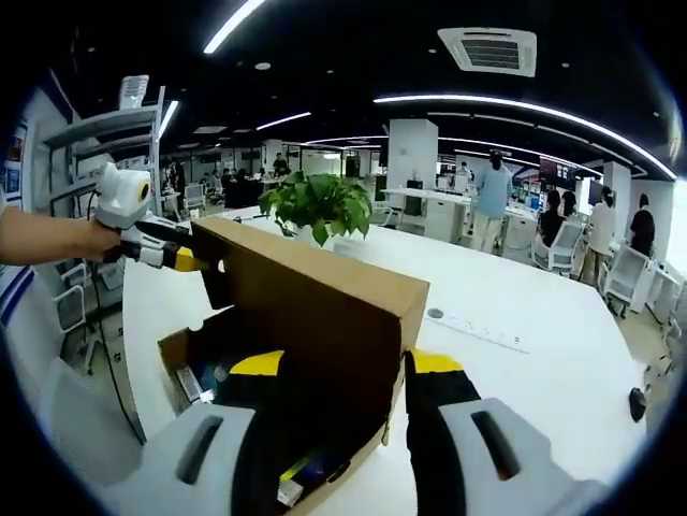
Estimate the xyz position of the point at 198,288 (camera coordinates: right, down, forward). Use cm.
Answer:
(-41.7, 9.9, 54.1)

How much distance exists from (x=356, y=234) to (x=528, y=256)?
2.375m

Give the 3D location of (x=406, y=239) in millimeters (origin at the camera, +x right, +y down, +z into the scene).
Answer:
(281, -66, 1005)

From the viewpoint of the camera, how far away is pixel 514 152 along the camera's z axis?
437.4 cm

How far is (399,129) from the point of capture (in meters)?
5.107

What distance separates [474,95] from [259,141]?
5413 mm

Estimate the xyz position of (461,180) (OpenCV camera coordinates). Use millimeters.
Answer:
(2803, -1774, 4735)

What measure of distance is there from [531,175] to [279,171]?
6728mm

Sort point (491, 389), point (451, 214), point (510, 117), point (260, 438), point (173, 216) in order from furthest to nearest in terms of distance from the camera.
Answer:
point (173, 216), point (510, 117), point (451, 214), point (491, 389), point (260, 438)

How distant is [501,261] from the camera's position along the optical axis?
0.774 m

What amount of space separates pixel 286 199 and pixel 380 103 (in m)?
4.647

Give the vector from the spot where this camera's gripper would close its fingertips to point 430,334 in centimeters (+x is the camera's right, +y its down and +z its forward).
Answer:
(16.4, 10.9, 28.7)

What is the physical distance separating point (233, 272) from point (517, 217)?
2.996 metres

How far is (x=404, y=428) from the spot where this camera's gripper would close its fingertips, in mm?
218

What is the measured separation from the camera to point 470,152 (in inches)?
203.75

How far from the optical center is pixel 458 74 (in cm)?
222.2

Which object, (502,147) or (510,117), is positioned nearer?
(510,117)

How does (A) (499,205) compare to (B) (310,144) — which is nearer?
(A) (499,205)

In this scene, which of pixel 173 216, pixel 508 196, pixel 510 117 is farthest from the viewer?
pixel 173 216

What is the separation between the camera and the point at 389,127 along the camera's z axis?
17.130ft

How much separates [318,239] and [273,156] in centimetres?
594.0

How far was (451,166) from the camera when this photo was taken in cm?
546.2

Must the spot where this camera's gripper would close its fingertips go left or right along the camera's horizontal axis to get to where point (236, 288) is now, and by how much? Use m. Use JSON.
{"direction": "left", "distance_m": 0.161}

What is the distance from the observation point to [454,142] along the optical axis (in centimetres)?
527.8

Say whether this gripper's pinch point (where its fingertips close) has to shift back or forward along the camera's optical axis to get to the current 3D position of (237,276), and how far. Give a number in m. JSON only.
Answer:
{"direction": "forward", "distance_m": 0.138}

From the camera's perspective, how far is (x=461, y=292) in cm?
56.5

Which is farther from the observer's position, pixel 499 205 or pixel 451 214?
pixel 451 214
